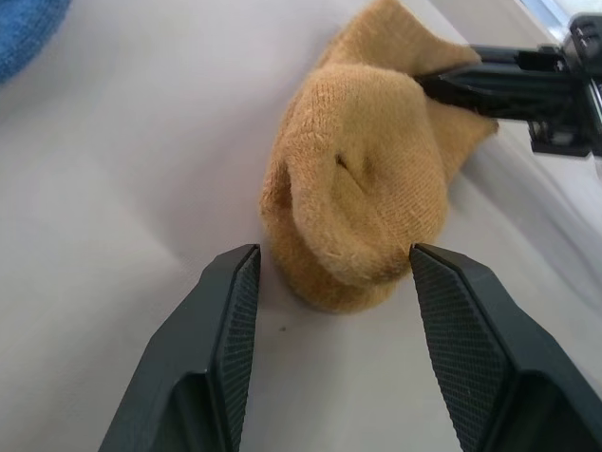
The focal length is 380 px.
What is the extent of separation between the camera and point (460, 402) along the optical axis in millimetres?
71

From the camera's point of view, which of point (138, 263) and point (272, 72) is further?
point (272, 72)

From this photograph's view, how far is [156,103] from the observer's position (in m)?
0.11

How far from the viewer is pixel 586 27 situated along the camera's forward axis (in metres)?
0.16

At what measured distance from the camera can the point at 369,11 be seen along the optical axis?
161mm

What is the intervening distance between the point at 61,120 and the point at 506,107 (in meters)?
0.18

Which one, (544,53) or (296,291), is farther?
(544,53)

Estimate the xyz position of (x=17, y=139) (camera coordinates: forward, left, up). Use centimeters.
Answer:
(9.0, 6.9, 2.1)

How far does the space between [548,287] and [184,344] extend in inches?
7.64

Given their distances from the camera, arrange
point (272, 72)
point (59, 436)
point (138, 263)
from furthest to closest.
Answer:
point (272, 72) > point (138, 263) > point (59, 436)

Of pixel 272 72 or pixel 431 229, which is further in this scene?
pixel 272 72

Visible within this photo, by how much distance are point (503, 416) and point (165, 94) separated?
11.9 cm

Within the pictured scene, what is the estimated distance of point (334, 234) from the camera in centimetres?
9.3

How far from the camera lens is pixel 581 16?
0.16 metres

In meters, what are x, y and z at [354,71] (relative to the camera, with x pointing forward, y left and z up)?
(0.114, -0.016, 0.047)

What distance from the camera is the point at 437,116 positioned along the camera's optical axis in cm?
17.8

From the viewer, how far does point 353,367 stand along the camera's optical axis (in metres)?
0.10

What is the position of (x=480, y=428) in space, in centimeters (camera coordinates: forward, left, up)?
(6.4, -3.1, -3.5)

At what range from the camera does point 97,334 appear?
80 millimetres

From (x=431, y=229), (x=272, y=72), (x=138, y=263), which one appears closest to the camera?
(x=138, y=263)

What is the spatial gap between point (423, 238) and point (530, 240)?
0.12 meters

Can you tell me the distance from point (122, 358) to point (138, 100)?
0.243 feet

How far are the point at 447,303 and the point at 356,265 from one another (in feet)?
0.08
